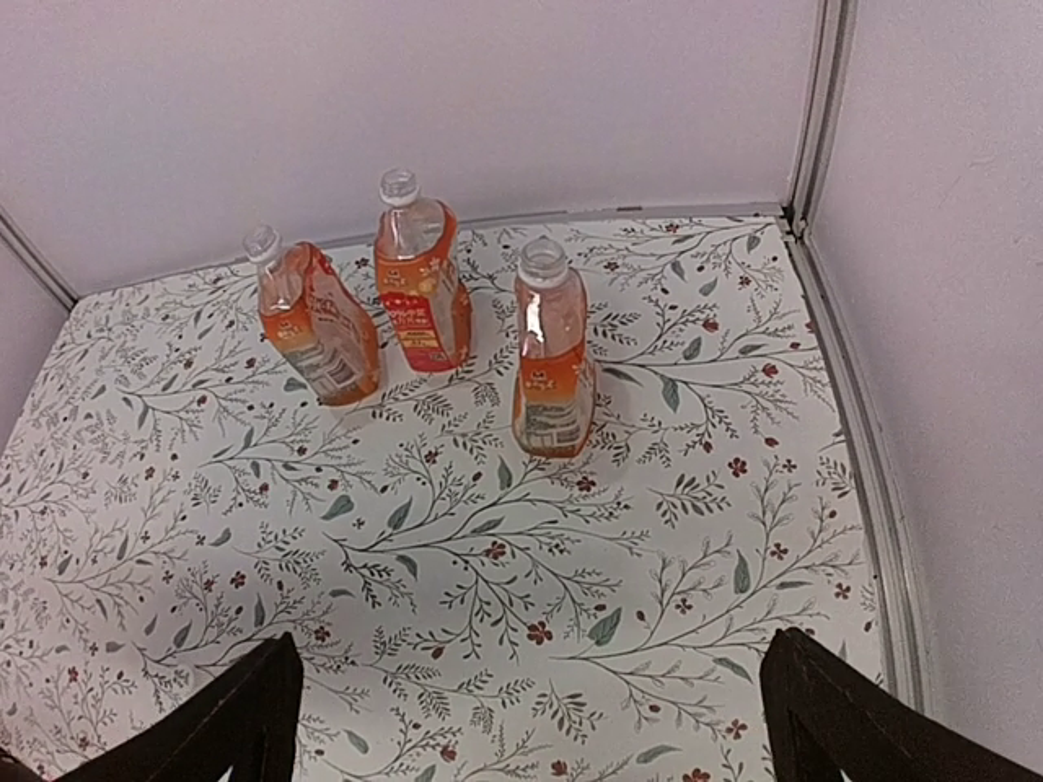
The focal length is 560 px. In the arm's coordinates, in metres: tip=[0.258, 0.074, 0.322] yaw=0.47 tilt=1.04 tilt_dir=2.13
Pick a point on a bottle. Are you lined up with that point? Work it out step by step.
Bottle: at (426, 300)
Spot straight below the gripper: (597, 705)
Error right in the picture ≈ -0.109 m
Error up in the picture ≈ 0.294 m
Picture right, in the arm's axes = (cos(yaw), sin(yaw)) = (cos(0.47), sin(0.47)) = (0.892, 0.453)
Picture up, in the arm's axes = (-sin(yaw), cos(yaw)) = (-0.453, 0.892)
Move = error right · picture right + error up · picture up = -0.109 · (0.892, 0.453) + 0.294 · (-0.453, 0.892) = (-0.230, 0.213) m
Target = tip + move = (0.258, 0.074) + (-0.230, 0.213) = (0.028, 0.287) m
Length of the move = √((-0.230)² + 0.213²) = 0.313 m
Lined up (within 0.02 m)? 0.313 ≥ 0.02, so no
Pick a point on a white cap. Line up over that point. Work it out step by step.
White cap: at (400, 188)
Spot straight below the gripper: (597, 705)
Error right in the picture ≈ -0.111 m
Error up in the picture ≈ 0.339 m
Picture right, in the arm's axes = (cos(yaw), sin(yaw)) = (cos(0.47), sin(0.47)) = (0.892, 0.453)
Picture up, in the arm's axes = (-sin(yaw), cos(yaw)) = (-0.453, 0.892)
Move = error right · picture right + error up · picture up = -0.111 · (0.892, 0.453) + 0.339 · (-0.453, 0.892) = (-0.253, 0.252) m
Target = tip + move = (0.258, 0.074) + (-0.253, 0.252) = (0.005, 0.326) m
Length of the move = √((-0.253)² + 0.252²) = 0.357 m
Lined up before moving (within 0.02 m)? 0.357 ≥ 0.02, so no
